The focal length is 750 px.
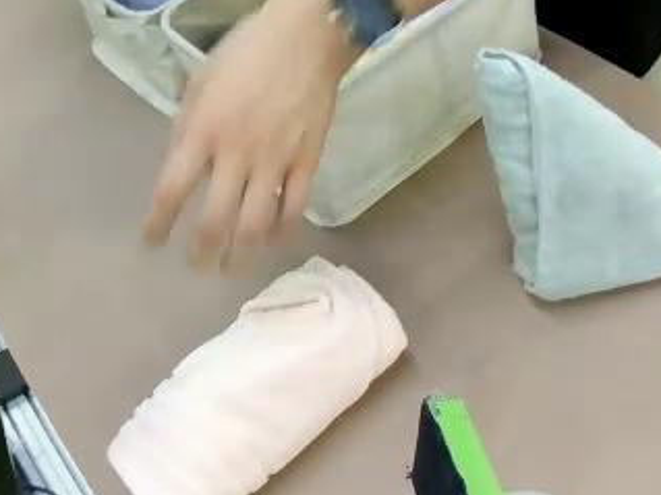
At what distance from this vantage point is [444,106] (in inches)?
24.51

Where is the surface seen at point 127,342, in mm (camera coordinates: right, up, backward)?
(-169, -82, -614)

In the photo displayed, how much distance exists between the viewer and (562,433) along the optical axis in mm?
503

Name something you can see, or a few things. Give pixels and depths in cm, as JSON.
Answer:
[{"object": "pink towel", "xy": [262, 398], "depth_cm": 48.0}]

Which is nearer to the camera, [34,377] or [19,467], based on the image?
[34,377]

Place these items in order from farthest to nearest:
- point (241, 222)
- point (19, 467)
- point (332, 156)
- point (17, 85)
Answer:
point (17, 85) > point (19, 467) > point (332, 156) > point (241, 222)

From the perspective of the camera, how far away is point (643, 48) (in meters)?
0.74

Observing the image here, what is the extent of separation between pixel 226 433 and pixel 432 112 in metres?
0.31

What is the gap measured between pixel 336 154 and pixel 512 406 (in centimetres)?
22.9

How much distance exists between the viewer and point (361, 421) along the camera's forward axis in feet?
1.77

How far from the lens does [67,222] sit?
2.314 ft

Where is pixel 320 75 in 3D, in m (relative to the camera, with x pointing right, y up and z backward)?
(-0.005, 0.104, -0.449)

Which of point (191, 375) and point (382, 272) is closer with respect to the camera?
point (191, 375)

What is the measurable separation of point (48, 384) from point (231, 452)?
220mm

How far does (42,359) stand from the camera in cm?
62.0

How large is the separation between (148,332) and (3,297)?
167mm

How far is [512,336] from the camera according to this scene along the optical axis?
1.812 ft

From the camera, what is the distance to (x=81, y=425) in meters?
0.58
